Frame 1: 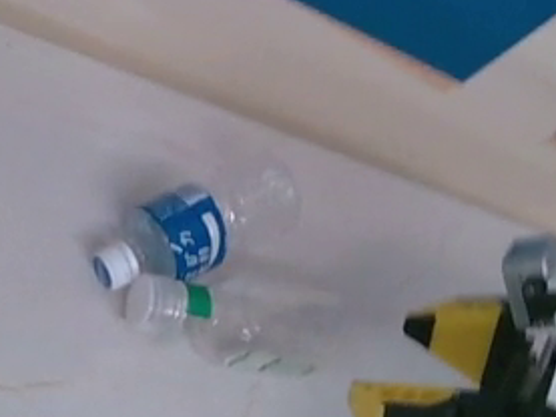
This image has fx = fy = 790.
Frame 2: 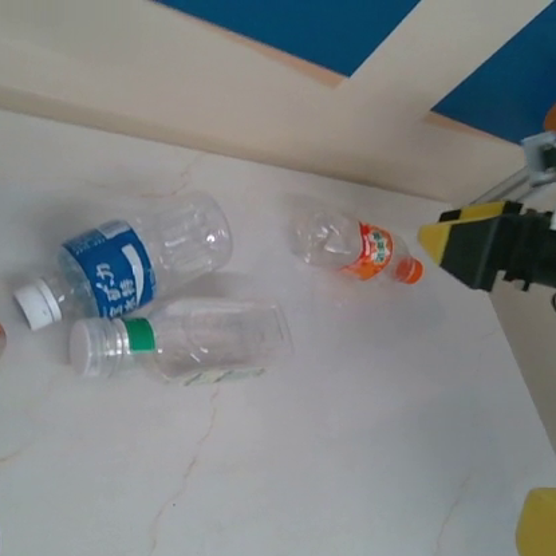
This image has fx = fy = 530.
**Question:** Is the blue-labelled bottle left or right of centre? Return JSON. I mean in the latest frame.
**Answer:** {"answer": "left"}

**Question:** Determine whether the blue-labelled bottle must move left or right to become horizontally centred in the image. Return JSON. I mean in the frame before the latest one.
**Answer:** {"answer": "right"}

